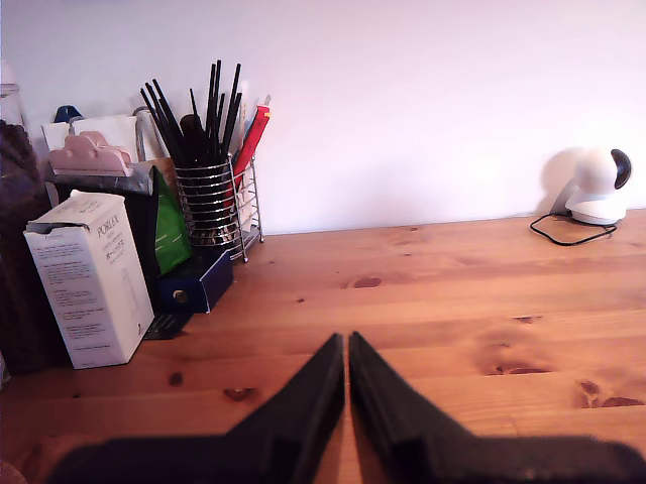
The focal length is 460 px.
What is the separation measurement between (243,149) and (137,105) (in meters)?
0.178

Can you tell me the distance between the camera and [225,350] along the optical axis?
19.04 inches

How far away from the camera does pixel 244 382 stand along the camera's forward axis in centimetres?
42.6

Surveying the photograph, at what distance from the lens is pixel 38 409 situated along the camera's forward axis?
434 mm

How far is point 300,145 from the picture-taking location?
715 mm

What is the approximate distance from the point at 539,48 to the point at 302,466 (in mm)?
750

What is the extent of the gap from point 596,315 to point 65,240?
1.706 feet

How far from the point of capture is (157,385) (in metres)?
0.441

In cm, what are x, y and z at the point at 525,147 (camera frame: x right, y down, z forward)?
(30.4, -16.5, 73.0)

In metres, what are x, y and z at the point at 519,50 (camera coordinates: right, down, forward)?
(0.270, -0.294, 0.671)

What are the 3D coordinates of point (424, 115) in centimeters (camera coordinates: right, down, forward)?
(13.8, -21.0, 70.4)

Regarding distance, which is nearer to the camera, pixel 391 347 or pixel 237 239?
pixel 391 347

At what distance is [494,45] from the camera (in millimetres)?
664

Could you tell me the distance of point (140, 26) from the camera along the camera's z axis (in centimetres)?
63.8

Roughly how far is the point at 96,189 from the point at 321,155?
13.51 inches

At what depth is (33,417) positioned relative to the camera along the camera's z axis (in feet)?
1.389

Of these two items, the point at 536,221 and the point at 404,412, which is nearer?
the point at 404,412

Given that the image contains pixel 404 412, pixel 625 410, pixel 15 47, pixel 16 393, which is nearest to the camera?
pixel 404 412

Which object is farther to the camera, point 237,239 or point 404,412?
point 237,239

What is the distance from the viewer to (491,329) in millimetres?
485

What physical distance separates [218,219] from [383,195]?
0.277 meters

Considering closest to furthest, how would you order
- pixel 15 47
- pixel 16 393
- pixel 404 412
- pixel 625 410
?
pixel 404 412 → pixel 625 410 → pixel 16 393 → pixel 15 47

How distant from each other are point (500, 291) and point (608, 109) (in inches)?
14.86
